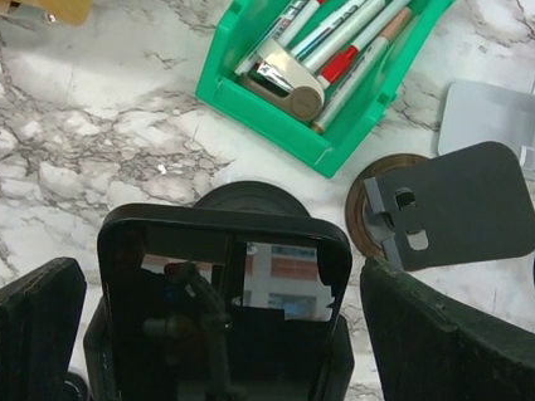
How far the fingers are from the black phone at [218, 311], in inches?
0.5 inches
